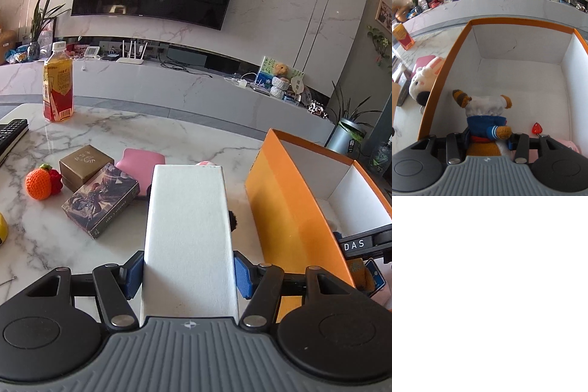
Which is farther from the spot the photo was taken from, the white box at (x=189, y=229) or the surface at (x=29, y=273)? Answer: The surface at (x=29, y=273) is farther.
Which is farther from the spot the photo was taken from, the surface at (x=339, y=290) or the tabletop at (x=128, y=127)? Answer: The tabletop at (x=128, y=127) is farther.
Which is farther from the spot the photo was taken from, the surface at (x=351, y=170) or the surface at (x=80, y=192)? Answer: The surface at (x=351, y=170) is farther.
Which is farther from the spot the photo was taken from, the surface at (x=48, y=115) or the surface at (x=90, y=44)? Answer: The surface at (x=90, y=44) is farther.
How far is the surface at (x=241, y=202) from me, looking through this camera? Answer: Approximately 35.6 cm.
